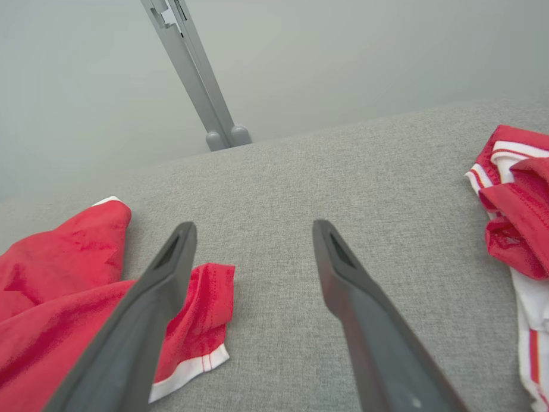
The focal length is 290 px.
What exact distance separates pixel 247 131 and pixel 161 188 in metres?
0.38

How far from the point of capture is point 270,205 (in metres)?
0.27

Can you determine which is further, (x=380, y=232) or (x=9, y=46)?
(x=9, y=46)

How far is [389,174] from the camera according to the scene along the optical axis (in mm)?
262

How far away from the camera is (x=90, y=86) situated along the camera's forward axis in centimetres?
62.4

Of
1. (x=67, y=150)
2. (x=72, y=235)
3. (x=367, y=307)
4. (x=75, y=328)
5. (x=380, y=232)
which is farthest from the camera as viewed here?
(x=67, y=150)

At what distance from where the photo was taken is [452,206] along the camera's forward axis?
22.2 centimetres

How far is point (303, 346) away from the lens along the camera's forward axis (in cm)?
17.8

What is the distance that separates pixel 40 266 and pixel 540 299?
32.1 cm

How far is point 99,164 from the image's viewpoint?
79.7 cm

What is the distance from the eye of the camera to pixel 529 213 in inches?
6.53

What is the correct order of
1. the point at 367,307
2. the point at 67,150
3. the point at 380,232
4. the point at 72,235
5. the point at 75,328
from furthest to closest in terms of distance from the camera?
the point at 67,150
the point at 72,235
the point at 380,232
the point at 75,328
the point at 367,307

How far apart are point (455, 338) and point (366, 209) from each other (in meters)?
0.10

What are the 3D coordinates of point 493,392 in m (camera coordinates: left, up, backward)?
(-0.103, -0.088, -0.144)

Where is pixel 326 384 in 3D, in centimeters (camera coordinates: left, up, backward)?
(-2.8, -9.7, -16.2)

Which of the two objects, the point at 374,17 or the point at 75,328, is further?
the point at 374,17

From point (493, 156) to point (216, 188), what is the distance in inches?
9.30

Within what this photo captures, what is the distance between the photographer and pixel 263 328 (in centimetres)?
19.0

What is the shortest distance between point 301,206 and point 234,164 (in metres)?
0.12

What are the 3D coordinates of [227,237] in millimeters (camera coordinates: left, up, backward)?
(41, -27, -253)

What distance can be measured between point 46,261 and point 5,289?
1.31 inches

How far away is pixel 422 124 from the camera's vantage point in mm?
315

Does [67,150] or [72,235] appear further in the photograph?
[67,150]
